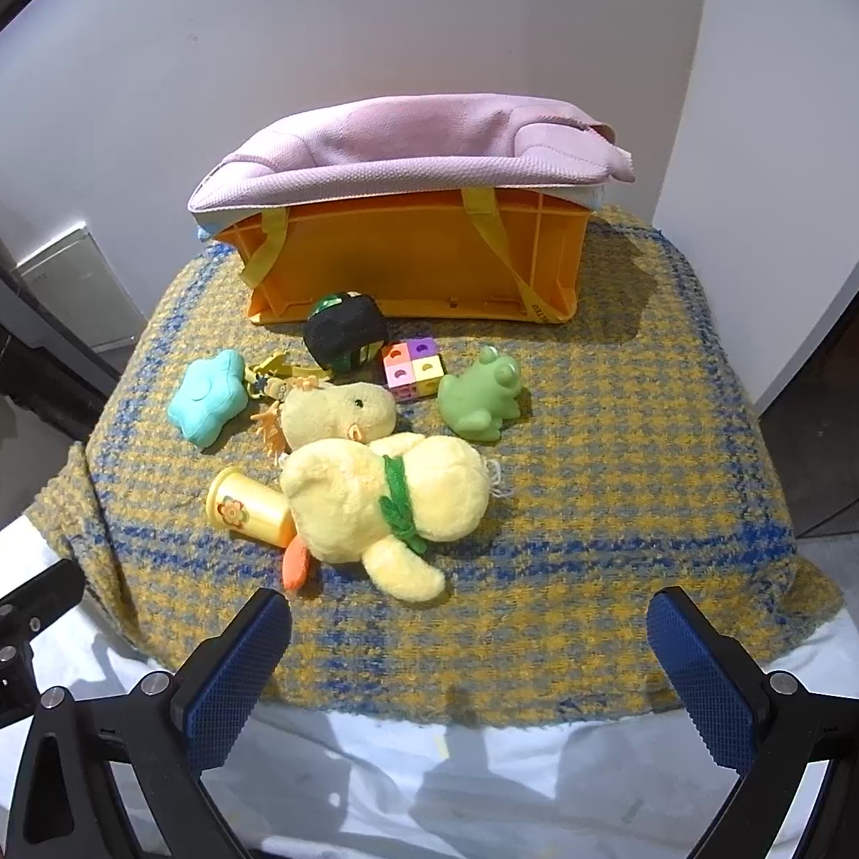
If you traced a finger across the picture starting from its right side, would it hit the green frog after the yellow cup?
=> no
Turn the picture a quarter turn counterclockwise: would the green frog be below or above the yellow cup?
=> above
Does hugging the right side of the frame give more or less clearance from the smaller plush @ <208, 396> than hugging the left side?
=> more
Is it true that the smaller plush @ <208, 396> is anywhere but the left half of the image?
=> no
